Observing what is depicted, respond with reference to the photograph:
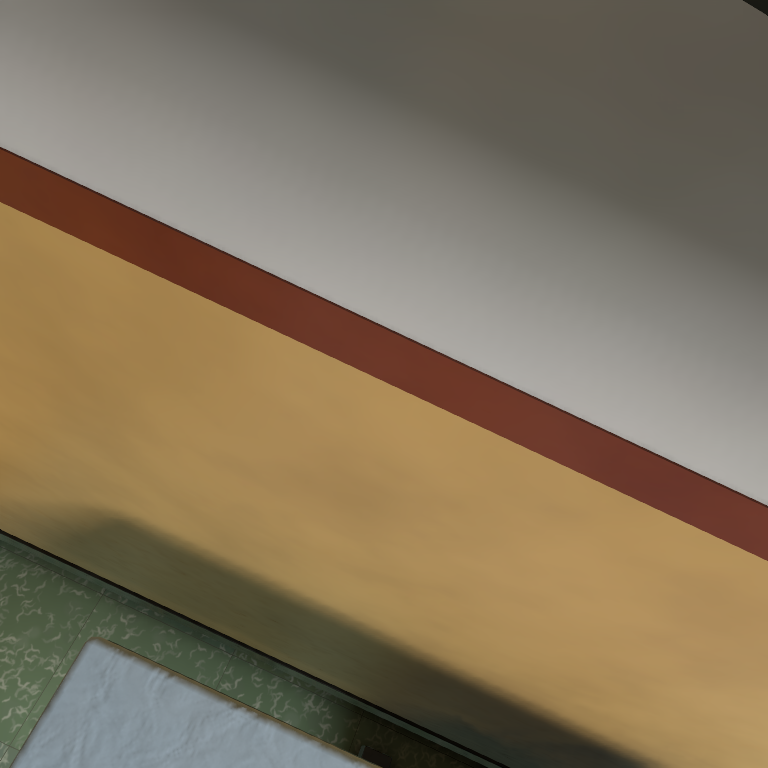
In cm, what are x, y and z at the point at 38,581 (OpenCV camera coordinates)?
(-71.7, 41.0, 136.7)

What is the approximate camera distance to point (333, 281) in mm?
270

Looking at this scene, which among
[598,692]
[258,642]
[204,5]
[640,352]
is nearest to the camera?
[204,5]

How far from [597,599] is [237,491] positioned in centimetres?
28.6

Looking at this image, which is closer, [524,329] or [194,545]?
[524,329]

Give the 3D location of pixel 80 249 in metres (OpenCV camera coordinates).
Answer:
(-0.149, -0.066, 0.323)

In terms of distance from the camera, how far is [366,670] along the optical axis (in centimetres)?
101.5

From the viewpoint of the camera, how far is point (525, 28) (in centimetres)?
16.1

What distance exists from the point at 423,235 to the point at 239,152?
71 millimetres

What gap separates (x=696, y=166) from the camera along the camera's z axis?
0.173 metres

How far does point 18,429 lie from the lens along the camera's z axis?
640 millimetres

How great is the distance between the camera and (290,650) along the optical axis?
114.8 cm

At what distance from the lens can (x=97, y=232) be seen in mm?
305

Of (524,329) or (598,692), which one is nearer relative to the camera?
(524,329)

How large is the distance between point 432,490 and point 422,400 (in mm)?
97

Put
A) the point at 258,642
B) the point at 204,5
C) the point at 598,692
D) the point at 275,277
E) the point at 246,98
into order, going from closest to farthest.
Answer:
1. the point at 204,5
2. the point at 246,98
3. the point at 275,277
4. the point at 598,692
5. the point at 258,642

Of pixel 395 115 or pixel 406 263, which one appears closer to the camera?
pixel 395 115

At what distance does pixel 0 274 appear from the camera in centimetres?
37.9

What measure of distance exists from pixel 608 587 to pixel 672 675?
151 mm

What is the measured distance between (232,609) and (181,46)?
0.957 metres

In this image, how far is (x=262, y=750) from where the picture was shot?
0.572m

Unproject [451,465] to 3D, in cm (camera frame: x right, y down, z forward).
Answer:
(3.7, 4.4, 35.9)

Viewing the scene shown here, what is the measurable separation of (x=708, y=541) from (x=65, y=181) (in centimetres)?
34.0
